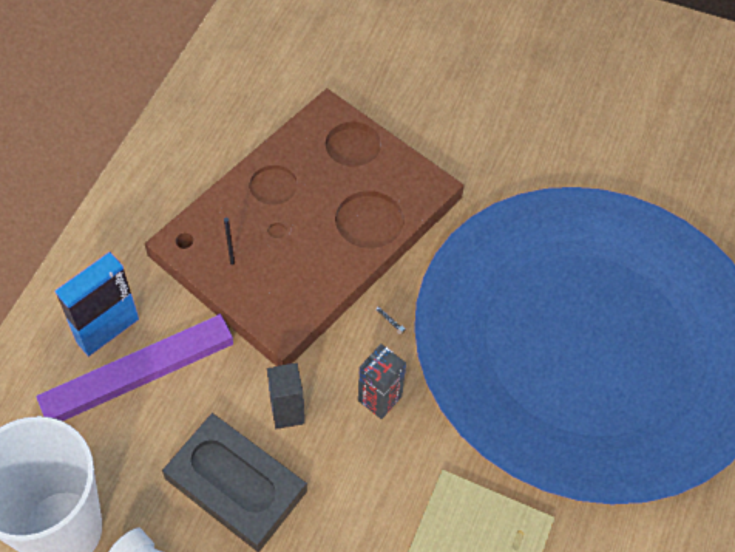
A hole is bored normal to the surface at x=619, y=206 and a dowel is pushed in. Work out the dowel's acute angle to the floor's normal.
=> ~15°
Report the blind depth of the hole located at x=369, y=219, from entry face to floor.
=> ~0.3 in
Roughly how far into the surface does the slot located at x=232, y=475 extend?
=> ~0.3 in
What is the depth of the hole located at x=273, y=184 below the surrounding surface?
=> ~0.2 in
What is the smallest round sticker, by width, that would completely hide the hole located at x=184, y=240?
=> ~0.6 in
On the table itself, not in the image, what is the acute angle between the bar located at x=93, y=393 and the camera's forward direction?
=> ~59°
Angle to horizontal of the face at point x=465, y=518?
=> ~0°
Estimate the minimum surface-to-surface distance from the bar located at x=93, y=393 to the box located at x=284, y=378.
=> ~2.2 in
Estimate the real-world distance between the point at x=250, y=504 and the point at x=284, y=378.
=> ~3.6 in
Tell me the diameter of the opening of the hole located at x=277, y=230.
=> ~0.6 in
